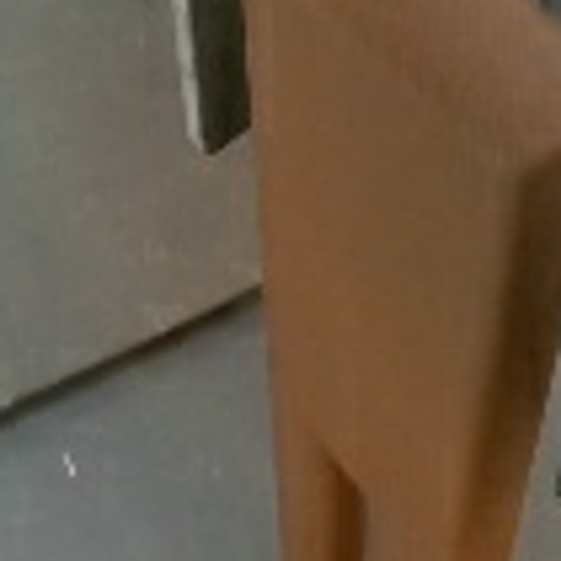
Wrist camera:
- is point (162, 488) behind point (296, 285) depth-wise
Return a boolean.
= True
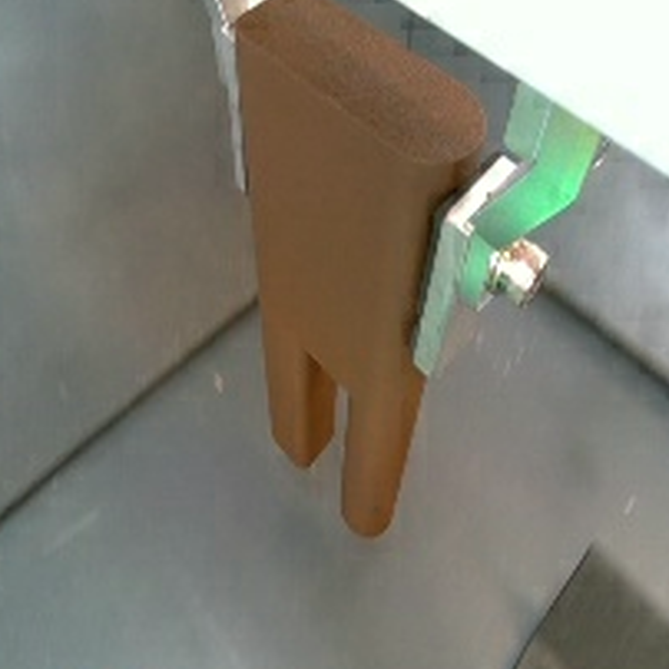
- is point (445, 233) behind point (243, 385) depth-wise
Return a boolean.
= False
